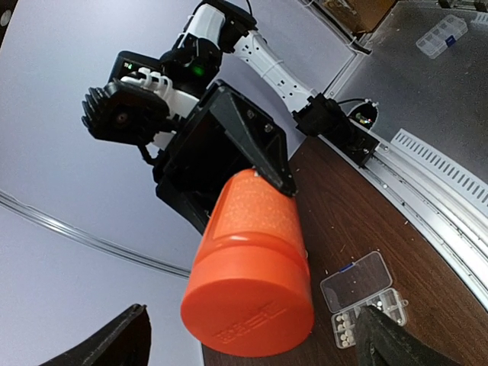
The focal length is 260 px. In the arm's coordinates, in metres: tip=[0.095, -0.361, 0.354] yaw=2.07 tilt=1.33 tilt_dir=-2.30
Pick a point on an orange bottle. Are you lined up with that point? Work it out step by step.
Orange bottle: pixel (246, 305)
Spot straight below the gripper: (253, 323)
Error right in the image ~ 0.013 m, ignoring height (the point only appears left of the landing spot because of the viewpoint)
Error up in the image ~ 0.002 m
Image right, in the arm's axes = (cos(yaw), sin(yaw)) = (cos(2.07), sin(2.07)) = (-0.479, 0.878)
Image up, in the arm's axes = (-sin(yaw), cos(yaw)) = (-0.878, -0.479)
Move = error right * image right + error up * image up = 0.013 * (-0.479, 0.878) + 0.002 * (-0.878, -0.479) = (-0.008, 0.010) m
New position = tip + move = (0.095, -0.361) + (-0.008, 0.010) = (0.087, -0.351) m
Distance to move = sqrt((-0.008)**2 + 0.010**2) = 0.013 m
Lined up (within 0.02 m)? 0.013 < 0.02, so yes
